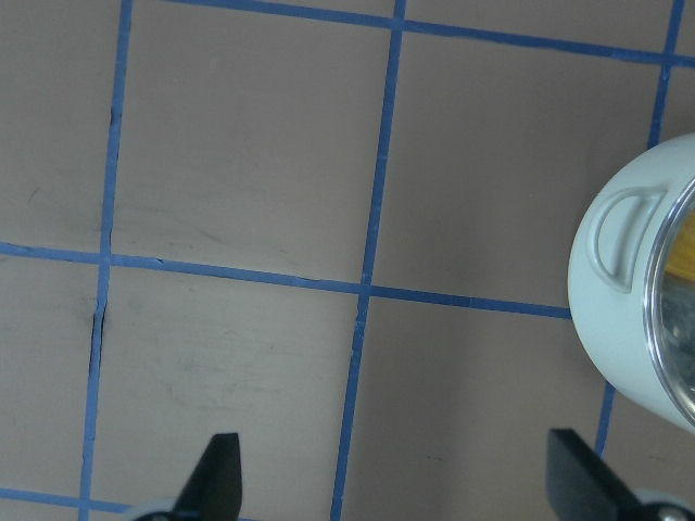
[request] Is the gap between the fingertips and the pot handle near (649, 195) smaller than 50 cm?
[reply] Yes.
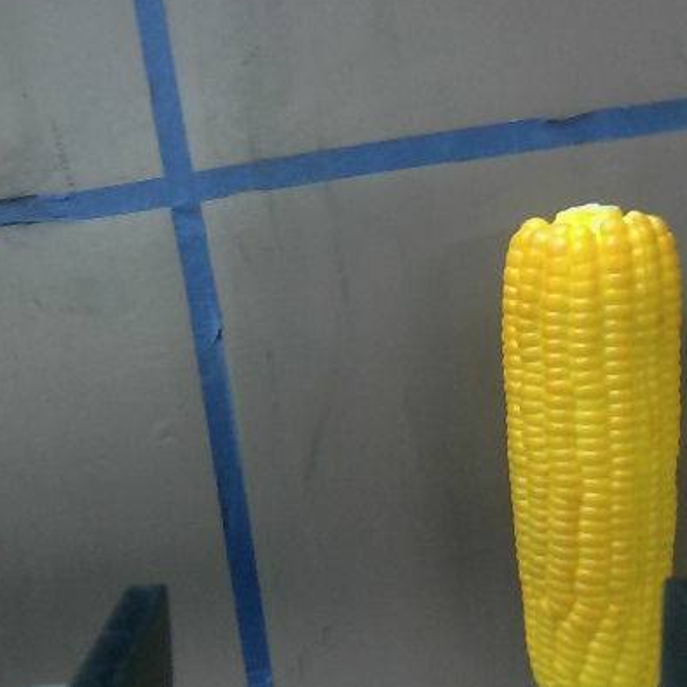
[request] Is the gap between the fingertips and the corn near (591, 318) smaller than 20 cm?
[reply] Yes.
